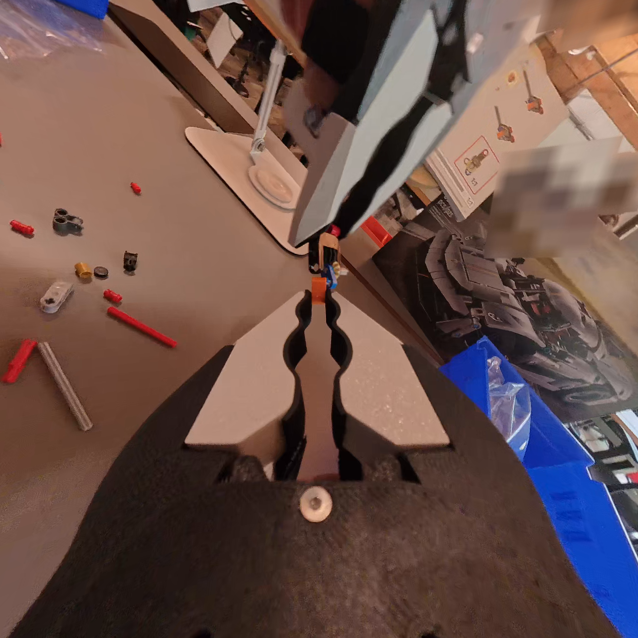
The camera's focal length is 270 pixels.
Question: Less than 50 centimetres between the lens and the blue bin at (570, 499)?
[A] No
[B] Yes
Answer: B

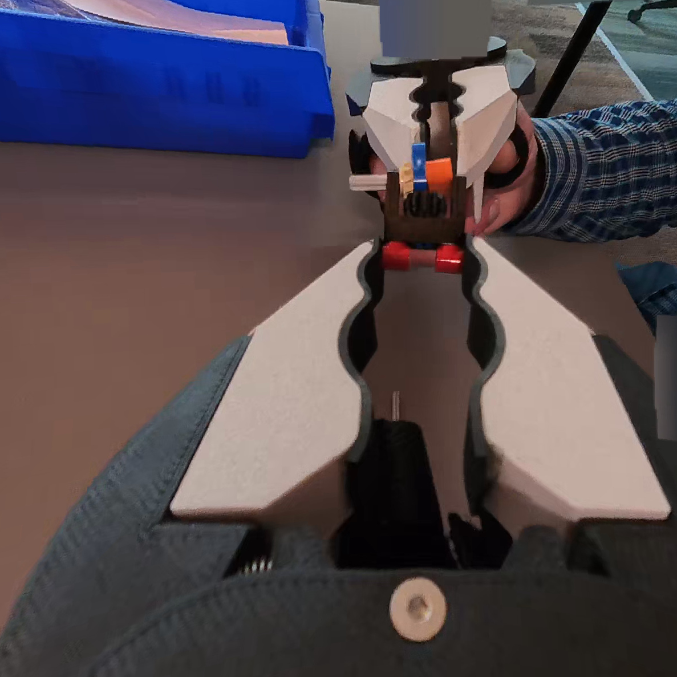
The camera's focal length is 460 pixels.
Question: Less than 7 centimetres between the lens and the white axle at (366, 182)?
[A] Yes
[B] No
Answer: B

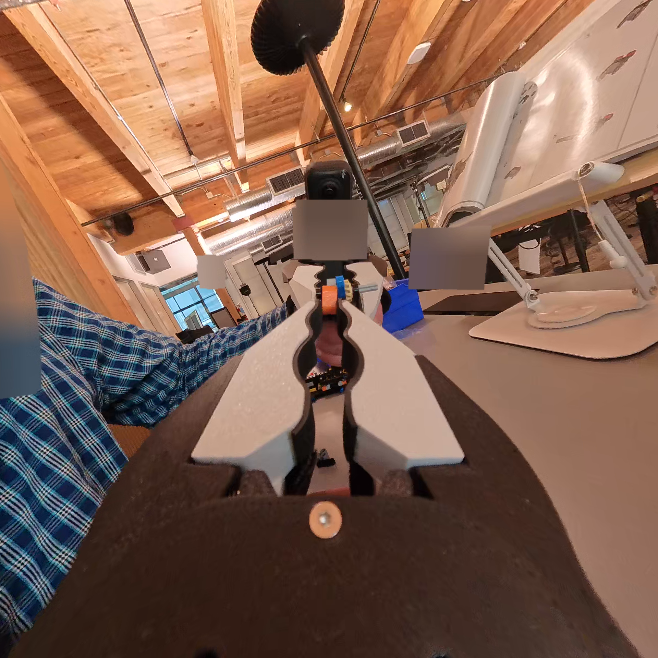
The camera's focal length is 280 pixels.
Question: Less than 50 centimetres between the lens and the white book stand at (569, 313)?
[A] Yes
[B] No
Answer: A

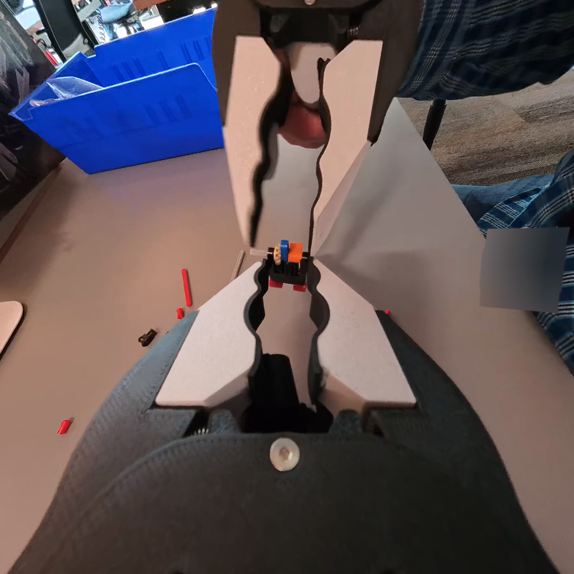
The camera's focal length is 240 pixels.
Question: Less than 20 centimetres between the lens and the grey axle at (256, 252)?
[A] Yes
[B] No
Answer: A

